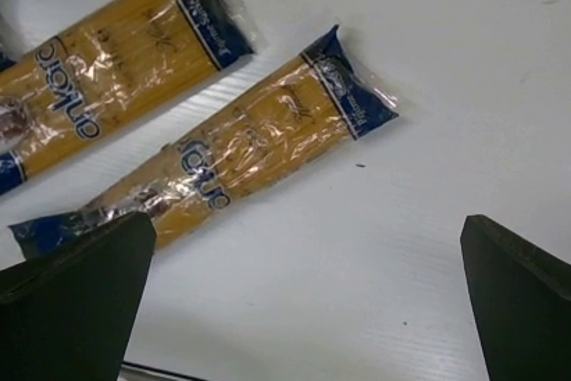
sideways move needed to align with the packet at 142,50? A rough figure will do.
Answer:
Left by 124 mm
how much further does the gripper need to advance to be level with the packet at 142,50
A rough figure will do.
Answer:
Around 217 mm
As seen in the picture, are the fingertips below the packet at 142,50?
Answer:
Yes
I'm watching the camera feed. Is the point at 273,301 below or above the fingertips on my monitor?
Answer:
Below
